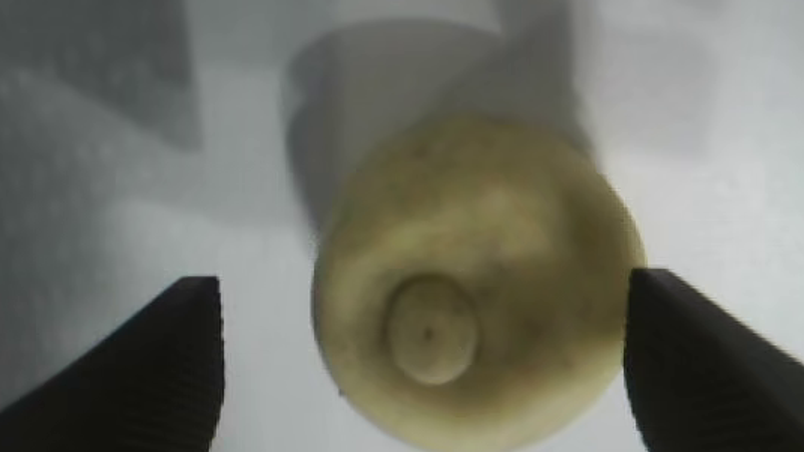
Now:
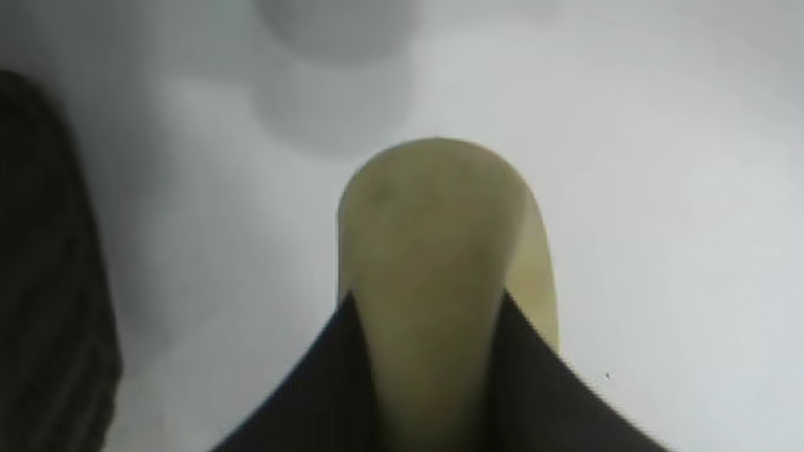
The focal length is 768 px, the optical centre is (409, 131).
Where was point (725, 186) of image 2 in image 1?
[738, 202]
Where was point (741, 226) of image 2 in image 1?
[761, 258]
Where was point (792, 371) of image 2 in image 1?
out of view
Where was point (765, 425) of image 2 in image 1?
out of view
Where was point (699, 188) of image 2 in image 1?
[700, 205]
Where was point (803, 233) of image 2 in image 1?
out of view
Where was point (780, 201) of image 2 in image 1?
out of view
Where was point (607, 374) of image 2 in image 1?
out of view
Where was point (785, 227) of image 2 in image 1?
out of view
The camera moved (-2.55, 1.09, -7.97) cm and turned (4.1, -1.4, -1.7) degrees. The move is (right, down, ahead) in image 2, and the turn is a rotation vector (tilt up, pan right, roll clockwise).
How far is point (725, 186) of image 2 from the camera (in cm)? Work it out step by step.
Match in image 1: (738, 202)
Lens distortion: small
Without the rotation = (738, 202) rotated by (-4.1, 1.4, 1.7) degrees = (761, 269)
Parallax in y = 269 - 186 = 83 px
Pixels from centre = 269 - 131 = 138 px
Depth = (focal length * move down - pixels from centre * move ahead) / parallax = (768 * 1.09 - 138 * (-7.97)) / 83 = (837.12 - (-1099.86)) / 83 = 1936.98 / 83 = 23.3 cm
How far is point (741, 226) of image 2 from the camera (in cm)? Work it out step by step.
Match in image 1: (761, 258)
Lens distortion: small
Without the rotation = (761, 258) rotated by (-4.1, 1.4, 1.7) degrees = (785, 328)
Parallax in y = 328 - 226 = 102 px
Pixels from centre = 328 - 131 = 197 px
Depth = (focal length * move down - pixels from centre * move ahead) / parallax = (768 * 1.09 - 197 * (-7.97)) / 102 = (837.12 - (-1570.09)) / 102 = 2407.21 / 102 = 23.6 cm
